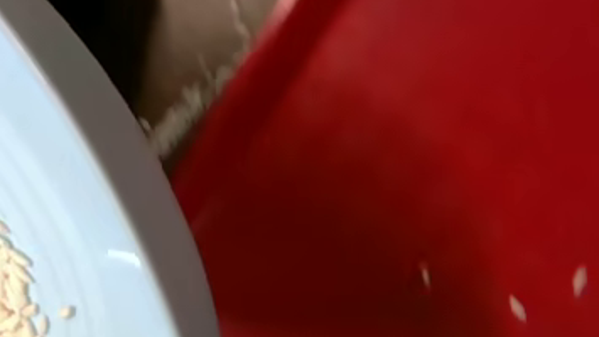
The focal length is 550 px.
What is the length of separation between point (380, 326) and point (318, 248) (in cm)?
3.7

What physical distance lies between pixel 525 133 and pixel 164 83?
0.129 metres

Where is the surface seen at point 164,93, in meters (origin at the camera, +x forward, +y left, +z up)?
(0.216, 0.054, 0.030)

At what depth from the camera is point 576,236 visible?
0.190 m

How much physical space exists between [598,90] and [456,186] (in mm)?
49

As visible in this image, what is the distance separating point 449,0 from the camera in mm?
187

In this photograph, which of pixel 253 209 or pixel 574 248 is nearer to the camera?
pixel 574 248

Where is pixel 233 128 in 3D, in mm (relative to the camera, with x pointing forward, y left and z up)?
(207, 25, 15)

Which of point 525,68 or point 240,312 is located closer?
point 525,68

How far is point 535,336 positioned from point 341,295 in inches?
2.63

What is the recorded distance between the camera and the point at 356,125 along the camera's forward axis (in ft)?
0.655

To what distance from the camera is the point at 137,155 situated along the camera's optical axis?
0.082m

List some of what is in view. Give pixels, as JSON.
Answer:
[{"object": "large light blue plate", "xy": [98, 238]}]

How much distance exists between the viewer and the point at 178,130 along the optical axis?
0.711 feet

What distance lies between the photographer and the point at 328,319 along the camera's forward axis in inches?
8.38

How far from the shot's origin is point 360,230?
0.205 metres

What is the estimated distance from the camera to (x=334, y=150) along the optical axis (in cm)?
20.3

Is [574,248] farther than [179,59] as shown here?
No
